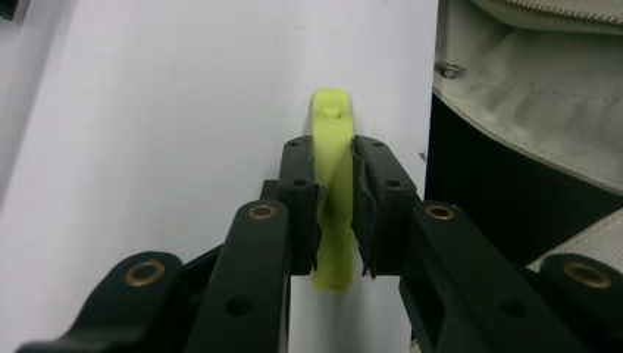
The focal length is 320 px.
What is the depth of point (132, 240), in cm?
10.5
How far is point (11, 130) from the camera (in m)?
0.11
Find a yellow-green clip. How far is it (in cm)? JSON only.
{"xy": [334, 183], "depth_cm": 9.6}
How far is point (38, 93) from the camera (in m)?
0.11
